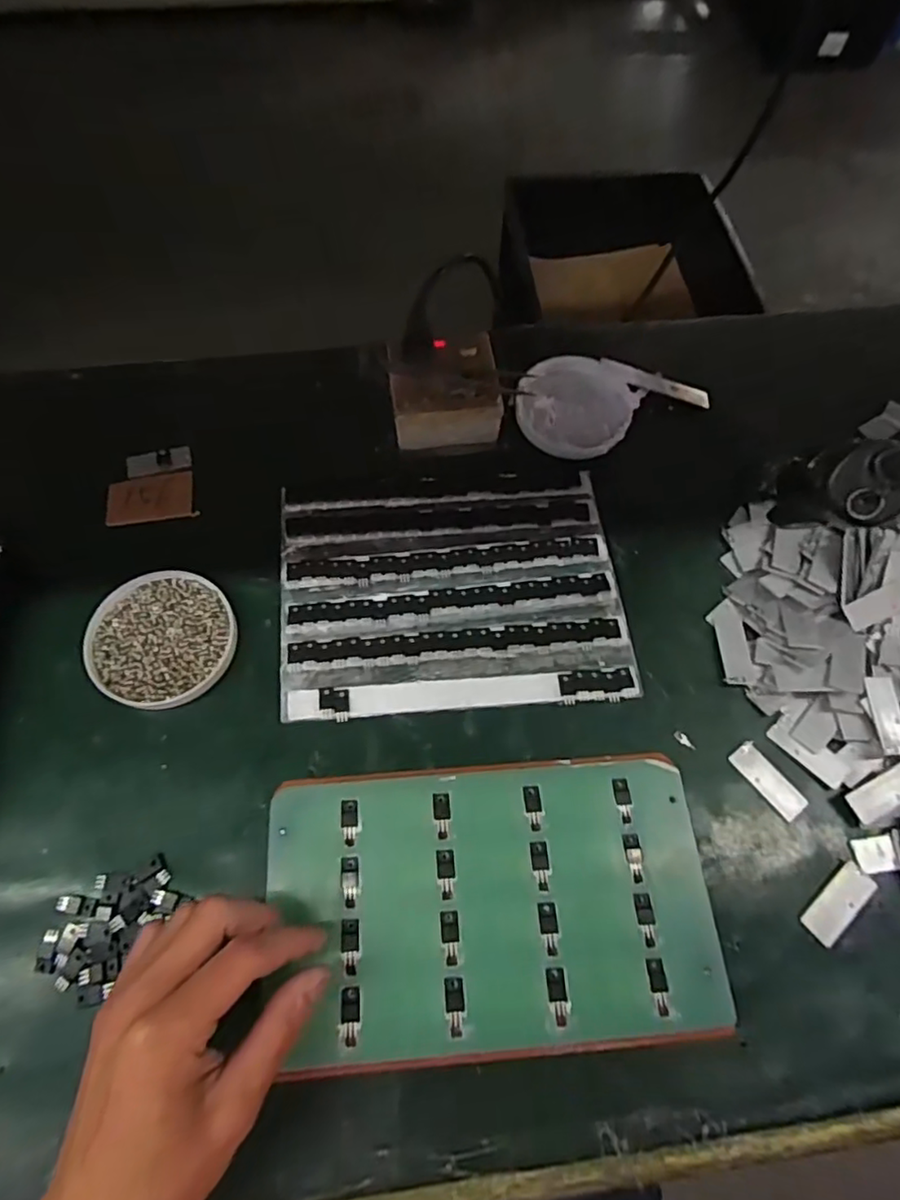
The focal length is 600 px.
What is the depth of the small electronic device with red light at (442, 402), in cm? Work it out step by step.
Endpoints: (457, 338), (456, 449)
Physical size: about 9.3 cm
Size in the image = sqrt((457 - 456)^2 + (449 - 338)^2) = 111 px
Depth = focal length * physical size / size in the image = 600 * 9.3 / 111 = 50.3 cm
